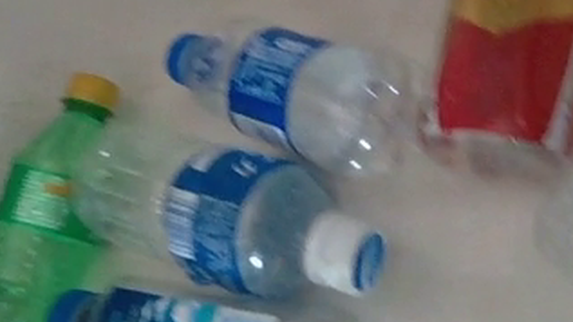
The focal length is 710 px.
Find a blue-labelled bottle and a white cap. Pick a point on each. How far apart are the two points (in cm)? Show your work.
Blue-labelled bottle: at (246, 219), depth: about 29.3 cm
White cap: at (342, 246), depth: about 28.2 cm
Difference in the image plane: about 4.0 cm
Depth difference = 29.3 - 28.2 = 1.1 cm
Straight-line distance = sqrt(difference in the image plane^2 + depth difference^2) = sqrt(4.0^2 + 1.1^2) = 4.1 cm
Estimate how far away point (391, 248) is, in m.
0.32
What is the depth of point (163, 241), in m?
0.32
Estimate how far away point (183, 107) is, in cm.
42.1
